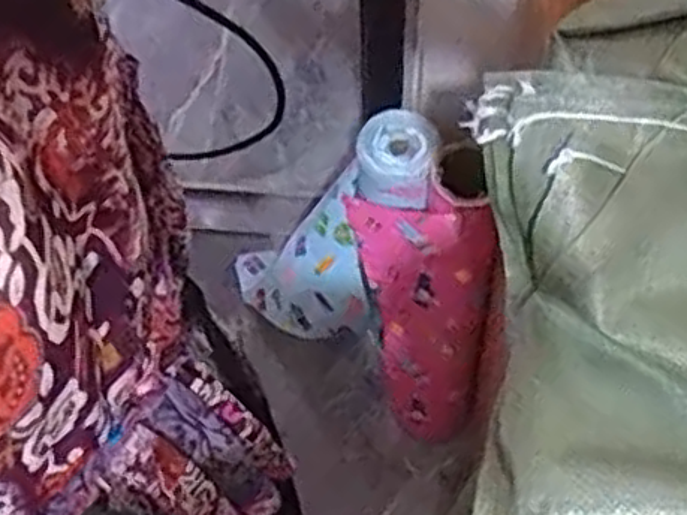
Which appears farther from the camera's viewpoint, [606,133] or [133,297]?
[606,133]

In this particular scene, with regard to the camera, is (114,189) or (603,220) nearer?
(114,189)

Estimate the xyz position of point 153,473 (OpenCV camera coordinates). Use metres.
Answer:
(-0.105, 0.120, 0.514)

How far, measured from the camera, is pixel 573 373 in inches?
26.87

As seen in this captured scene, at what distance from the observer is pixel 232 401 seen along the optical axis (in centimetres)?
58.0

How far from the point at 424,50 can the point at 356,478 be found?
0.669 m

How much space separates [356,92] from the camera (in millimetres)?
1765

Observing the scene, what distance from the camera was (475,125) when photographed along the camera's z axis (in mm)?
682

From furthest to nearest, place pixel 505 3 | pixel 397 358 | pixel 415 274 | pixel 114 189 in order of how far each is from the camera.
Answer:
pixel 397 358, pixel 415 274, pixel 505 3, pixel 114 189

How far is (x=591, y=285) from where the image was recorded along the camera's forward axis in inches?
25.39

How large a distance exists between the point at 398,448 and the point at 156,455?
0.940 meters

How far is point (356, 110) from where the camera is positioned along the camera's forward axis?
1.753 m

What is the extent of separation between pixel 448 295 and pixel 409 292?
61 mm

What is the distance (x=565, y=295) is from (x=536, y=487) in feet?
0.498

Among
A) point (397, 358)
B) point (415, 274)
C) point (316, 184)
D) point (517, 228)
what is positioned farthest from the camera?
point (316, 184)

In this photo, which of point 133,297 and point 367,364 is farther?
point 367,364

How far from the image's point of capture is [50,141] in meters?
0.289

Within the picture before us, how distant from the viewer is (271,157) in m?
1.727

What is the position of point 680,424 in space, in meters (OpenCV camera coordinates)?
(0.233, 0.116, 0.640)

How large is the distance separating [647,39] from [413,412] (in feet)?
2.741

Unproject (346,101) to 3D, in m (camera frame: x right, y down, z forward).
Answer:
(0.006, -0.298, 1.768)

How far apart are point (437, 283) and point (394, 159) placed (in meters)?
0.177

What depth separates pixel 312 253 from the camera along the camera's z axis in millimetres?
1351
